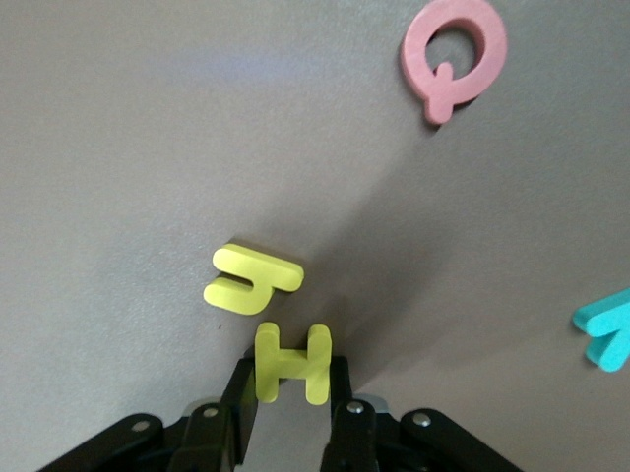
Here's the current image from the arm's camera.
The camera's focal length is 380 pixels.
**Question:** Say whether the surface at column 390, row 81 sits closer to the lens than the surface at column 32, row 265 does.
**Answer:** Yep.

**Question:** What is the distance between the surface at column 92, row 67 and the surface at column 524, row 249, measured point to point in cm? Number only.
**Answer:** 16.9

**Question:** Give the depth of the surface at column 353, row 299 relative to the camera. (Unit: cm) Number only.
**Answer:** 14.8

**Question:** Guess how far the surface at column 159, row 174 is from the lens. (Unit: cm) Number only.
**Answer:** 14.0

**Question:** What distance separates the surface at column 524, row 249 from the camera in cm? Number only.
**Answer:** 14.2

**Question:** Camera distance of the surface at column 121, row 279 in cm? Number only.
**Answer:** 15.0

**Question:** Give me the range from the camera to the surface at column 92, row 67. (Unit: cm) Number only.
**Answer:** 13.2

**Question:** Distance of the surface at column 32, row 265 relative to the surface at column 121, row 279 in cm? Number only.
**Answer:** 3.6

